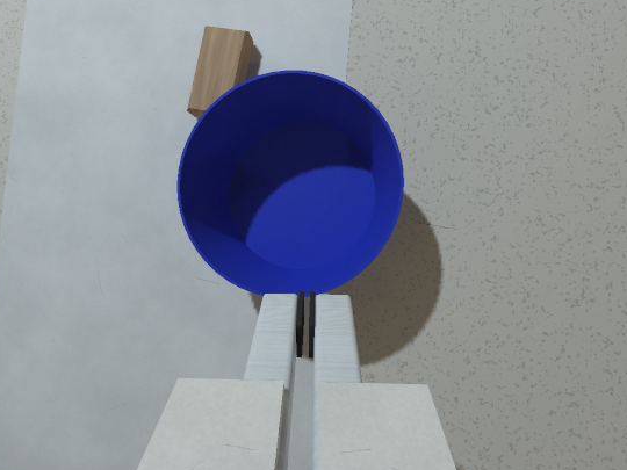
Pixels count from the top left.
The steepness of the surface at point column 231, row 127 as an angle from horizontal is 80 degrees.
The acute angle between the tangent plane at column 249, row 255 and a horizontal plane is 78 degrees.
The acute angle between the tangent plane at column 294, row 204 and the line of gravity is 90 degrees.
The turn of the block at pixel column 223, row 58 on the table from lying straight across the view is 78 degrees.
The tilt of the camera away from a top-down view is 6 degrees.
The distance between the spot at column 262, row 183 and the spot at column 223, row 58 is 7 cm.
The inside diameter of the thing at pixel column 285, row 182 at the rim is 10 cm.
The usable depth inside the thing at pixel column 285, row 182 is 4 cm.
